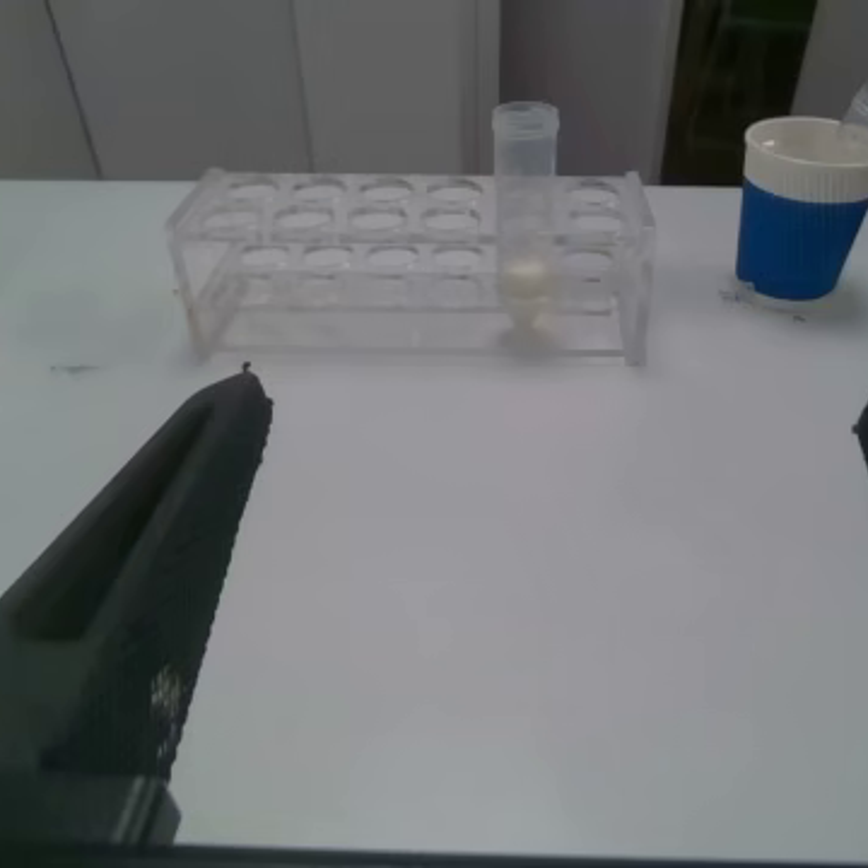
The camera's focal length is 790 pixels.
**Question:** In the real world, how long is the blue paper cup in inches?
**Answer:** 4 inches

**Question:** Would a 5 inches slot accommodate the blue paper cup widthwise?
[a] No [b] Yes
**Answer:** [b] Yes

**Question:** Estimate how far from the lens the blue paper cup is.
[a] 15 inches [b] 7 inches [c] 22 inches [d] 11 inches
**Answer:** [a] 15 inches

